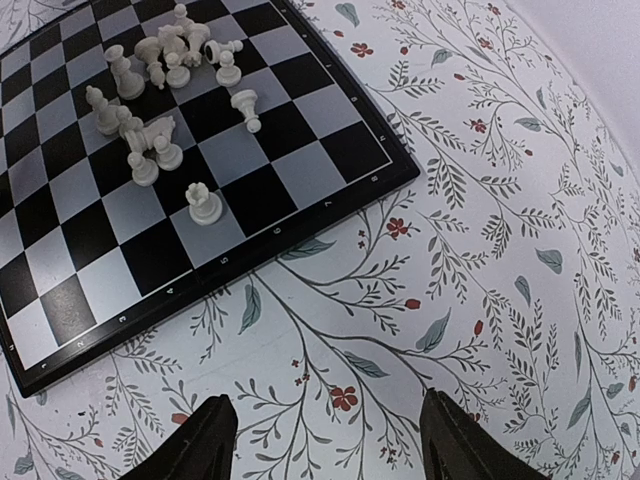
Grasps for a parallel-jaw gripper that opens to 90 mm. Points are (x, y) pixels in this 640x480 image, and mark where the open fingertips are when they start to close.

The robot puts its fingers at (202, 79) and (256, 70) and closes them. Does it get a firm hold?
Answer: Yes

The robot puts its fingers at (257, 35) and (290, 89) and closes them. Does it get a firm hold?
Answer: No

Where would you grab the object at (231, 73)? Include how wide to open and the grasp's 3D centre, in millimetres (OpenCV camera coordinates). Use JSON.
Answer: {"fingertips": [[201, 79], [257, 68]], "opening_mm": 35, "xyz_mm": [-57, -101, 188]}

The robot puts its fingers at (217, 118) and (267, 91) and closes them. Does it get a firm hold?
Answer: Yes

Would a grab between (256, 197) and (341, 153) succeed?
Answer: No

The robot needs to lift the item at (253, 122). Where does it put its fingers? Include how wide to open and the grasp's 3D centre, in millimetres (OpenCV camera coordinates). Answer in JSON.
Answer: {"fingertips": [[225, 120], [267, 97]], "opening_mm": 29, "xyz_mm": [-44, -76, 187]}

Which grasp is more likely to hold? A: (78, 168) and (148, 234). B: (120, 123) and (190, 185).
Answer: B

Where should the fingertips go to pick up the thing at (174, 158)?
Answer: [[125, 123], [184, 184]]

